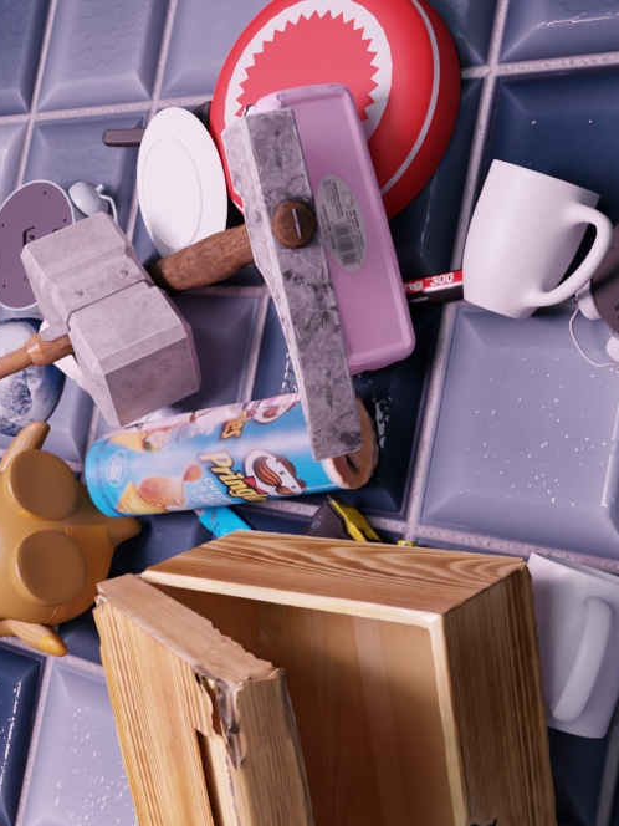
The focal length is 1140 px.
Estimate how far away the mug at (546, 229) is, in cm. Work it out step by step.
Edges: (557, 178), (510, 317)
True span across the line of sight: about 9.4 cm
Apparent span = sqrt((557 - 510)^2 + (317 - 178)^2) = 147 px
Depth = focal length * true span / apparent span = 1140 * 9.4 / 147 = 72.9 cm
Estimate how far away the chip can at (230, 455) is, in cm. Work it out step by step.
Edges: (84, 473), (375, 434)
True span across the line of sight: about 22.4 cm
Apparent span = sqrt((375 - 84)^2 + (473 - 434)^2) = 294 px
Depth = focal length * true span / apparent span = 1140 * 22.4 / 294 = 86.9 cm
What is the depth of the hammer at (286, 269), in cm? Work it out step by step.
Edges: (262, 113), (324, 458)
True span across the line of sight: about 25.9 cm
Apparent span = sqrt((324 - 262)^2 + (458 - 113)^2) = 351 px
Depth = focal length * true span / apparent span = 1140 * 25.9 / 351 = 84.1 cm
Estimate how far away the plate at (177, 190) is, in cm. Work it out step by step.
Edges: (156, 113), (199, 241)
True span across the line of sight: about 11.2 cm
Apparent span = sqrt((199 - 156)^2 + (241 - 113)^2) = 135 px
Depth = focal length * true span / apparent span = 1140 * 11.2 / 135 = 94.6 cm
